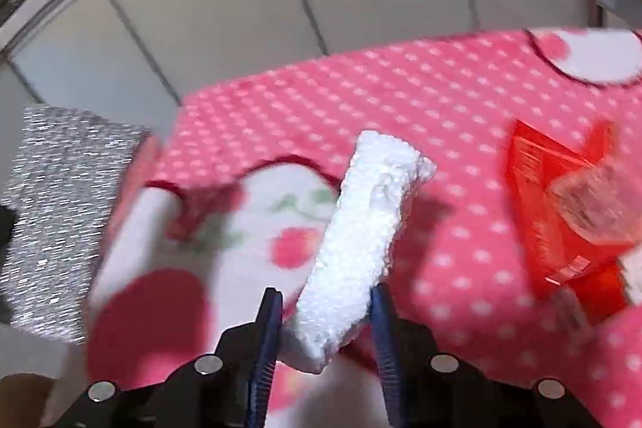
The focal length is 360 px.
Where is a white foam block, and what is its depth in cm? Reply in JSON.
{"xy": [387, 169], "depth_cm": 14.0}
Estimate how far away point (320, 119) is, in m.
0.274
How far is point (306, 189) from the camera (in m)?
0.233
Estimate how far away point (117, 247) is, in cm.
25.7
